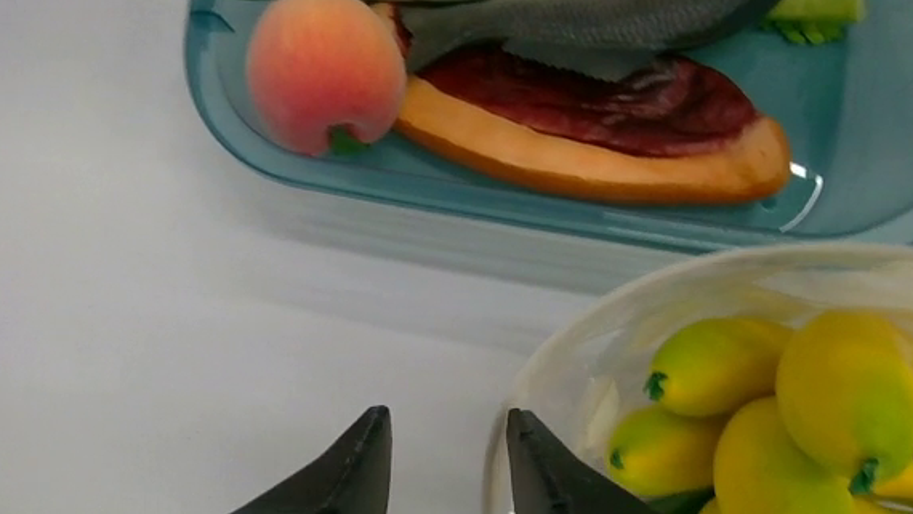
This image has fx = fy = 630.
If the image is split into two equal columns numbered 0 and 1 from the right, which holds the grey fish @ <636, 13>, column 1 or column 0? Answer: column 0
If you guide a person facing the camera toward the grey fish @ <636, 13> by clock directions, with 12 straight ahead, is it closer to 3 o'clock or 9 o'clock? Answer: 9 o'clock
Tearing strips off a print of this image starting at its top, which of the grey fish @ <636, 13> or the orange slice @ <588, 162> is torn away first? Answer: the grey fish
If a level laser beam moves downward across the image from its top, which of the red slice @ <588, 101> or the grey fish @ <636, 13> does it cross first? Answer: the grey fish
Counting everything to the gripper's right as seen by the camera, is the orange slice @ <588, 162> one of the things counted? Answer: yes
